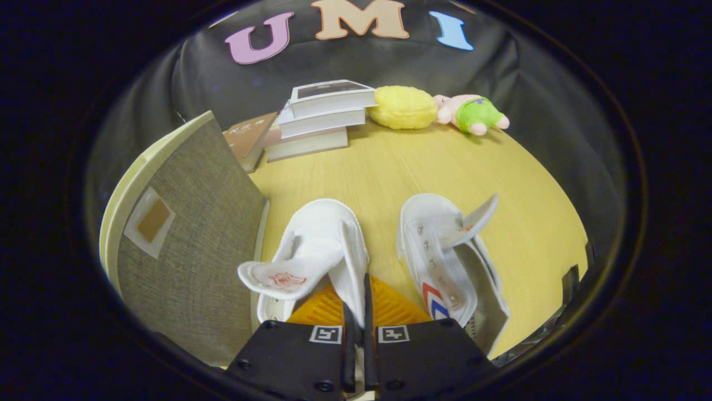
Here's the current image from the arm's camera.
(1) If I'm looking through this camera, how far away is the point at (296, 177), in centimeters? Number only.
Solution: 28.6
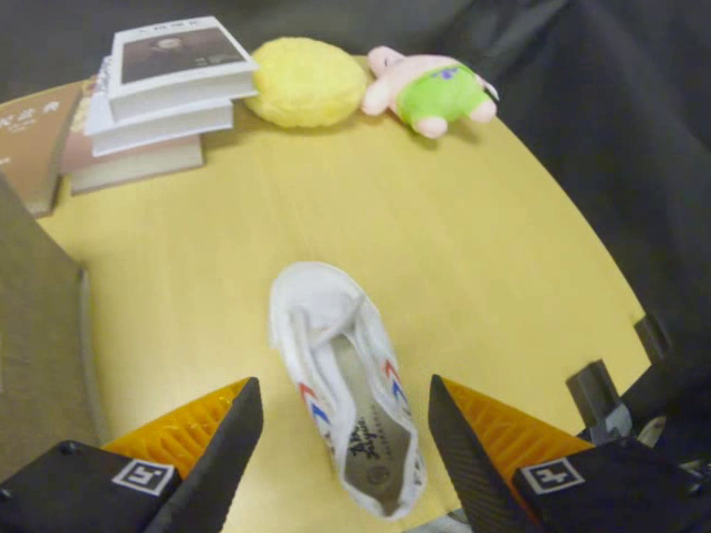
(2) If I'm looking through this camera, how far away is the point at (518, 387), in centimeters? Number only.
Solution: 32.5
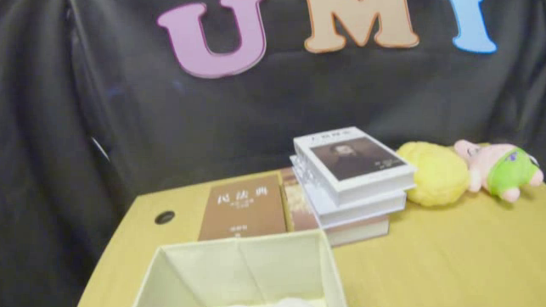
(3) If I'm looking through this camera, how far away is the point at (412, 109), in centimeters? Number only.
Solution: 80.7
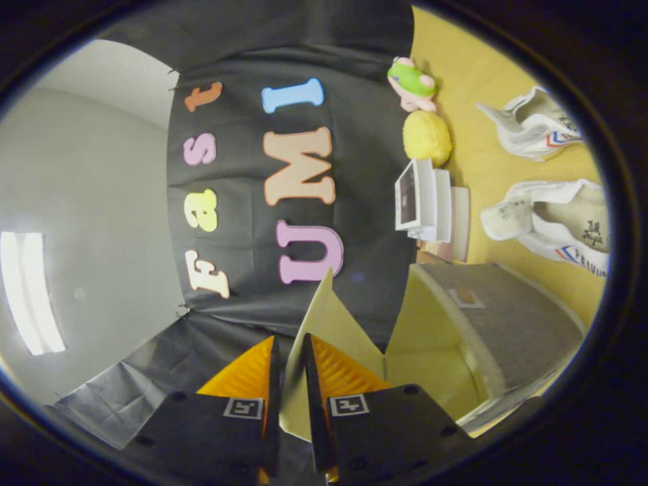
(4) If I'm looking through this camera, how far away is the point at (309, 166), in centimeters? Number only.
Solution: 87.4
